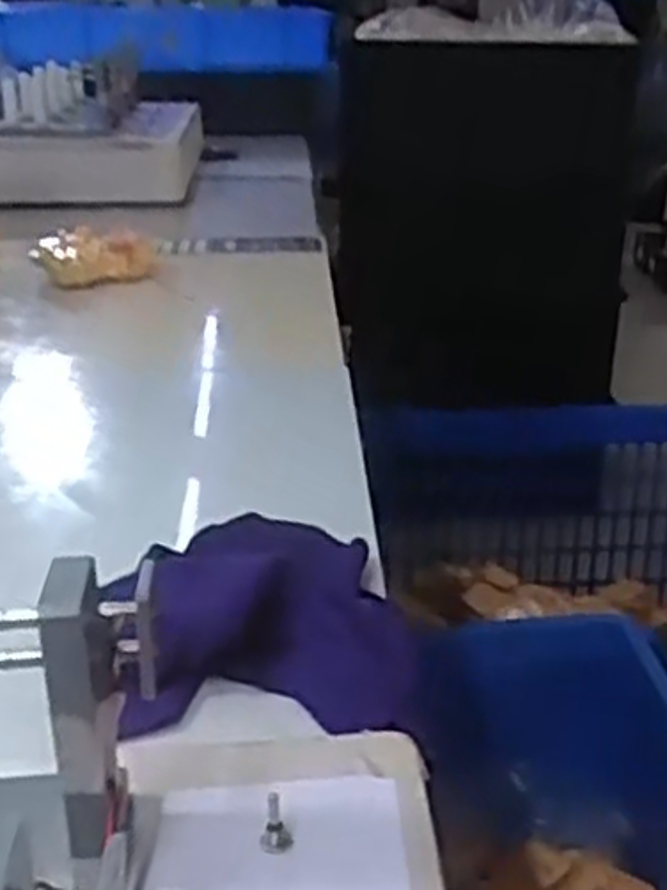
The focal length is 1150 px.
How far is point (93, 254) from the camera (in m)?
1.058
